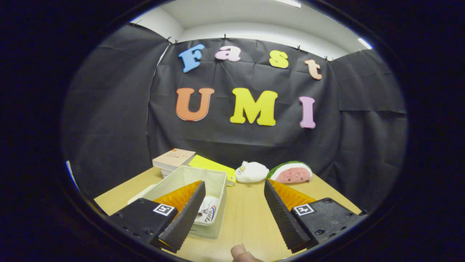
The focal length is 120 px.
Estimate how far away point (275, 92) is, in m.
0.861
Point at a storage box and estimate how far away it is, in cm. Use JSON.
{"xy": [214, 189], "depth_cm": 41.1}
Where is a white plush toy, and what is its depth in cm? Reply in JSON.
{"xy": [251, 171], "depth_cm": 59.3}
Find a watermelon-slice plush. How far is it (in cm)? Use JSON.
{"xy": [291, 172], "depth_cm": 56.8}
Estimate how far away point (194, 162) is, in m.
0.603
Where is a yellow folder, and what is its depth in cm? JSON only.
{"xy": [212, 165], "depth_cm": 64.3}
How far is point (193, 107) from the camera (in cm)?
86.7
